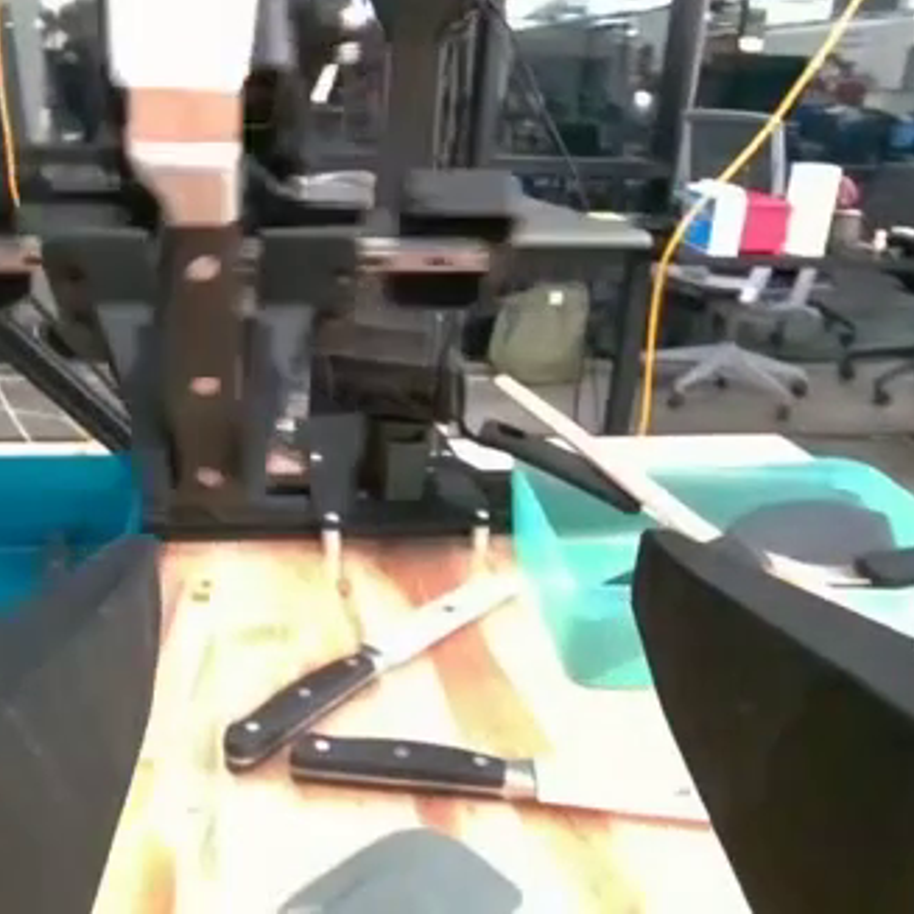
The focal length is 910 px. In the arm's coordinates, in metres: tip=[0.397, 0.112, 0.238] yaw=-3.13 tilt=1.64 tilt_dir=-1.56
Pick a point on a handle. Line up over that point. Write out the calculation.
Handle: pixel (258, 733)
Going straight down, the gripper lands: below the picture
Offset right in the picture ≈ -0.047 m
Offset up in the picture ≈ 0.271 m
Picture right, in the arm's axes = (cos(yaw), sin(yaw)) = (cos(-3.13), sin(-3.13)) = (-1.000, -0.012)
Picture up, in the arm's axes = (-sin(yaw), cos(yaw)) = (0.012, -1.000)
Move = offset right * picture right + offset up * picture up = -0.047 * (-1.000, -0.012) + 0.271 * (0.012, -1.000) = (0.050, -0.270) m
New position = tip + move = (0.397, 0.112) + (0.050, -0.270) = (0.447, -0.158) m
Length of the move = sqrt(0.050^2 + (-0.270)^2) = 0.275 m
Lined up to begin with (within 0.02 m)? 0.275 >= 0.02, so no
